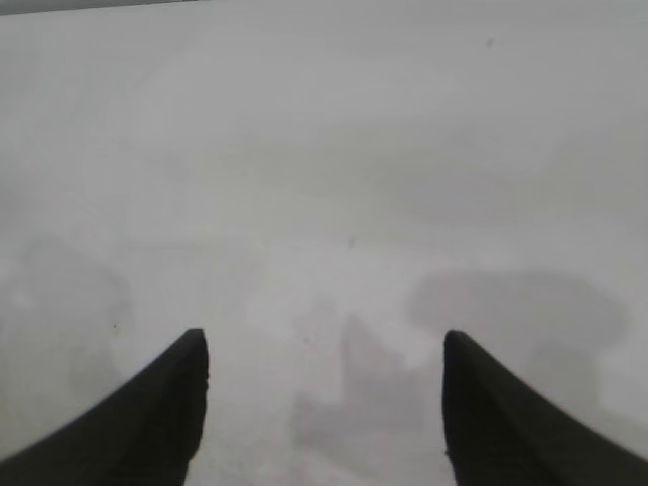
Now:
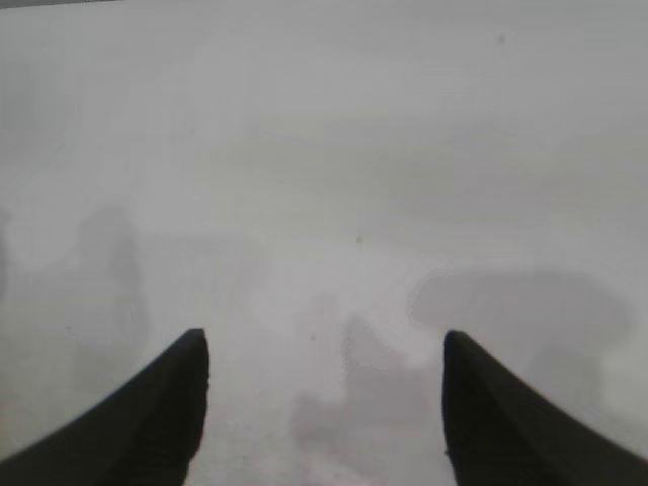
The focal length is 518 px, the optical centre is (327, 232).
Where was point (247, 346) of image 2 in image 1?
[242, 350]
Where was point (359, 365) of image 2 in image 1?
[355, 366]
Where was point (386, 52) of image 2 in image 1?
[377, 53]
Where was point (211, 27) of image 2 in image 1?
[200, 29]
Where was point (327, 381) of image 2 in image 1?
[323, 383]
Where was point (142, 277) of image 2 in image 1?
[134, 282]
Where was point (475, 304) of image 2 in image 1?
[469, 304]
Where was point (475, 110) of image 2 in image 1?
[466, 111]
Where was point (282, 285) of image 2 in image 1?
[277, 287]
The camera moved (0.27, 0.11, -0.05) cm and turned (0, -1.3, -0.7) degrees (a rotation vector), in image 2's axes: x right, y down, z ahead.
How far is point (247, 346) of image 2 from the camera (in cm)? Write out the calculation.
In image 1: (242, 350)
Lens distortion: small
With the camera's turn undone = (242, 350) rotated by (0, 1.3, 0.7) degrees = (253, 349)
Shift in x = 253 − 247 = 6 px, too small to triangulate
Estimated depth ≈ 26.1 cm
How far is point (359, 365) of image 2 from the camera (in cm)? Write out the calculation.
In image 1: (355, 366)
Lens distortion: small
With the camera's turn undone = (355, 366) rotated by (0, 1.3, 0.7) degrees = (365, 367)
Shift in x = 365 − 359 = 6 px, too small to triangulate
Estimated depth ≈ 24.2 cm
